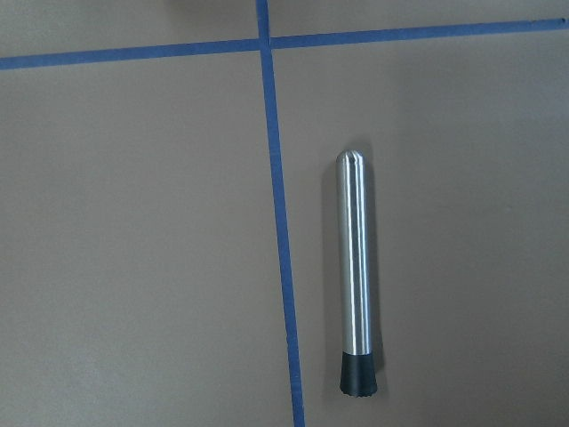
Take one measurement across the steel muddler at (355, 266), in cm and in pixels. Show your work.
Actual size ≈ 21.3 cm
Endpoints: (354, 150), (358, 396)
Size in pixels = √((358 − 354)² + (396 − 150)²) = 246 px
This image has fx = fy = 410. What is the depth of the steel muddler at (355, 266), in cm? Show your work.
Depth = focal length × actual size ÷ size in pixels = 410 × 21.3 ÷ 246 = 35.5 cm
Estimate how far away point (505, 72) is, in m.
0.363
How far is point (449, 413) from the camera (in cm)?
38.5
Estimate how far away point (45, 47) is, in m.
0.341
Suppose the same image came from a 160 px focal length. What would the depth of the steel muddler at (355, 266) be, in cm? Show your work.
Depth = focal length × actual size ÷ size in pixels = 160 × 21.3 ÷ 246 = 13.9 cm
